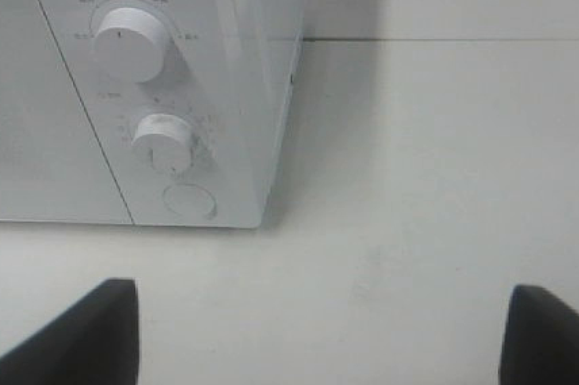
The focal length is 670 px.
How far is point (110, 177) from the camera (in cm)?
43.5
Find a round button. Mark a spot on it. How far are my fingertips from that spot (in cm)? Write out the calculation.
Where the fingertips would meet: pixel (327, 330), depth: about 12.0 cm
Round button: pixel (131, 41), depth: about 33.5 cm
Forward = object depth - fingertip depth = 33.5 - 12.0 = 21.5 cm
Right of the fingertips: about -9.6 cm
Down from the fingertips: about -8.7 cm
Distance = sqrt(forward^2 + right^2 + down^2) = sqrt(21.5^2 + (-9.6)^2 + (-8.7)^2) = 25.1 cm
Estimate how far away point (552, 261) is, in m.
0.436
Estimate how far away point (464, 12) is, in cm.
62.7
